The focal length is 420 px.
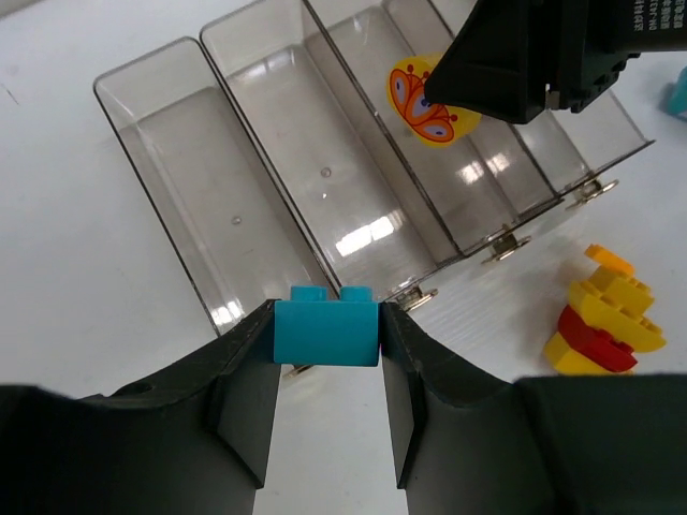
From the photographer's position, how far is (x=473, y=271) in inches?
13.04

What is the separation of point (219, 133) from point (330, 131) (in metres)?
0.089

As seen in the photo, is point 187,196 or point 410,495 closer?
point 410,495

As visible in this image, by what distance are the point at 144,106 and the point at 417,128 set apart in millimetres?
212

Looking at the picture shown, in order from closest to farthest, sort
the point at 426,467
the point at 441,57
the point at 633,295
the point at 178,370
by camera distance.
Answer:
1. the point at 426,467
2. the point at 178,370
3. the point at 441,57
4. the point at 633,295

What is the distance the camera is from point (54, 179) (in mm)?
325

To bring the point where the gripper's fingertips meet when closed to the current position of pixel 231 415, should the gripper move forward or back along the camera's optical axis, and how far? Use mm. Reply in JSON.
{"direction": "back", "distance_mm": 66}

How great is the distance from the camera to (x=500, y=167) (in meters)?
0.342

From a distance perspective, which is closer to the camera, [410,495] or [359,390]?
[410,495]

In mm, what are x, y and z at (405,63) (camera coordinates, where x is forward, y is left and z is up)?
(263, -37, 126)

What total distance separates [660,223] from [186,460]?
0.405 metres

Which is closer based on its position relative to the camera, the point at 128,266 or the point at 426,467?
the point at 426,467

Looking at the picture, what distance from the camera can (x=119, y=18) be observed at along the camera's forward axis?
34.6cm

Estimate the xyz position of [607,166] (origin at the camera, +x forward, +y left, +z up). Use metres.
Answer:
(0.279, -0.175, 0.065)

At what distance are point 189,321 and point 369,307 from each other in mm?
227

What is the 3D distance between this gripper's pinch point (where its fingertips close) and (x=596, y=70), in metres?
0.162

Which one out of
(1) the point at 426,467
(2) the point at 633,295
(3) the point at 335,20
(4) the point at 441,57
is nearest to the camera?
(1) the point at 426,467

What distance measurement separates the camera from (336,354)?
0.417 feet

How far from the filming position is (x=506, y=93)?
0.220 metres

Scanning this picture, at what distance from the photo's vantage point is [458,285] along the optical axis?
0.329 meters

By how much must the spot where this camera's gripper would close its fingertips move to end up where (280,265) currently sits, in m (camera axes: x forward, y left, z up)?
(0.175, 0.045, 0.015)

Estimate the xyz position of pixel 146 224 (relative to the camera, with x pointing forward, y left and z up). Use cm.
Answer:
(32.4, 15.5, 3.0)

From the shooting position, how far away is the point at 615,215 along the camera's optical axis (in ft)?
1.126

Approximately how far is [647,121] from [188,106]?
38.7cm

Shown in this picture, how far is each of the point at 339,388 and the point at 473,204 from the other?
0.180 m

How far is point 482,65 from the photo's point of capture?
0.722 ft

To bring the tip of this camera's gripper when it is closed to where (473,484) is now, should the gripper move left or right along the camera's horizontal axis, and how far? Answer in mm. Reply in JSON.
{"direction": "right", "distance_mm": 22}
